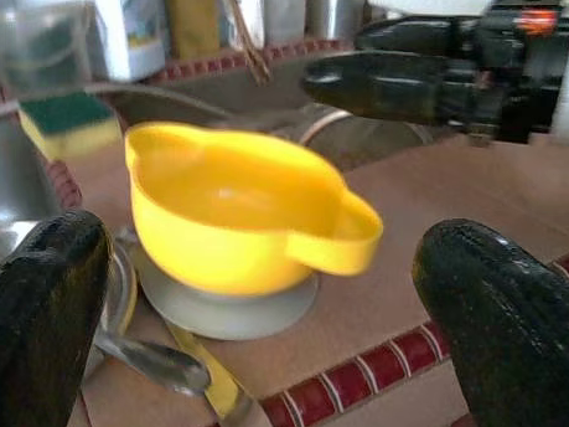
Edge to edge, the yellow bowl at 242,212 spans 11.2 cm.
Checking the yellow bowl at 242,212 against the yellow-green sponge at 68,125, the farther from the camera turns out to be the yellow-green sponge.
